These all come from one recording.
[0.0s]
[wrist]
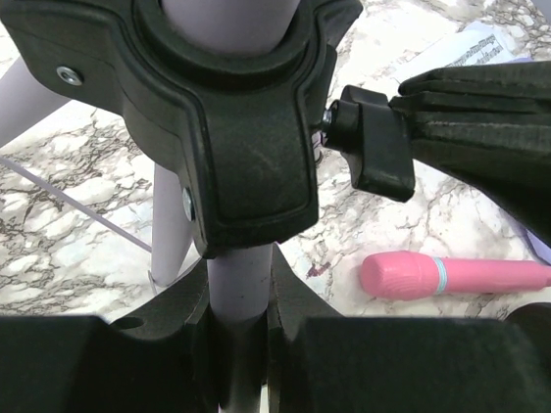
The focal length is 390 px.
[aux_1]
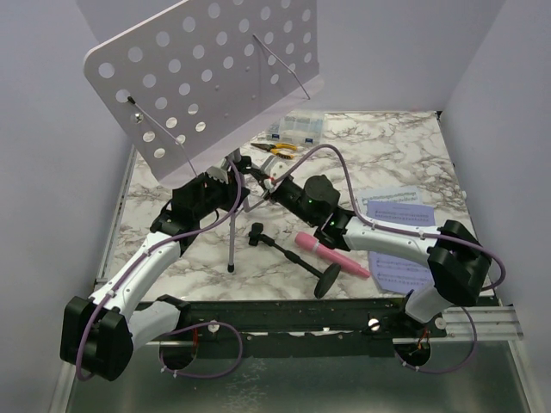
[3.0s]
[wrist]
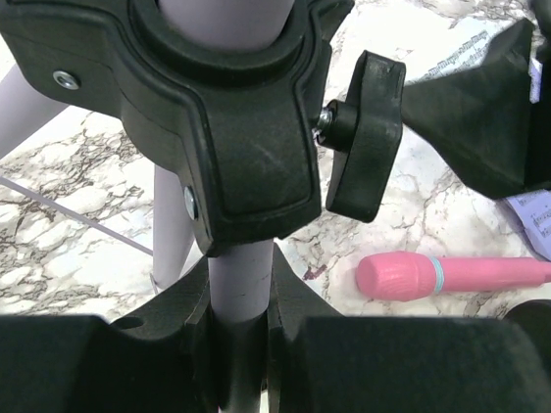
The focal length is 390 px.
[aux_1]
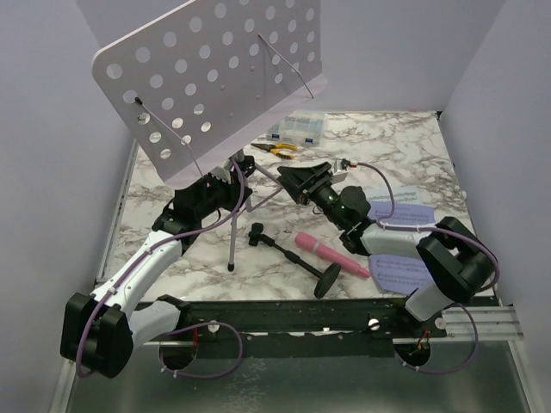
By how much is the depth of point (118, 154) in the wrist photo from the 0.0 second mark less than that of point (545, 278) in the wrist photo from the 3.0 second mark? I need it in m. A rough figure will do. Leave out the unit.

0.07

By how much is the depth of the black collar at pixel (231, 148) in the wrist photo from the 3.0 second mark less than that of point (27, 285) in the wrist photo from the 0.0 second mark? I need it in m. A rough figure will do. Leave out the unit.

0.22

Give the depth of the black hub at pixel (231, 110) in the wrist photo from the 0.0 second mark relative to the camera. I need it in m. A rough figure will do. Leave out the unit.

0.06

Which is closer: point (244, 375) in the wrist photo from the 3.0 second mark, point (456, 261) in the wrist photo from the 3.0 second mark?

point (244, 375) in the wrist photo from the 3.0 second mark

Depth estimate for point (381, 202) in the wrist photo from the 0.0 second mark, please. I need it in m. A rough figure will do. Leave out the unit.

0.40

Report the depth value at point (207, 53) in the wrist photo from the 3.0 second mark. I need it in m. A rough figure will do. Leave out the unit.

0.05

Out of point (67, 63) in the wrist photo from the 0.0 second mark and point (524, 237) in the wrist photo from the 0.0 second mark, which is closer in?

point (67, 63) in the wrist photo from the 0.0 second mark

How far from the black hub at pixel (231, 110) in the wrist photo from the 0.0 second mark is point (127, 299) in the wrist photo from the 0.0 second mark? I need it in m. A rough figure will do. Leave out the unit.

0.28

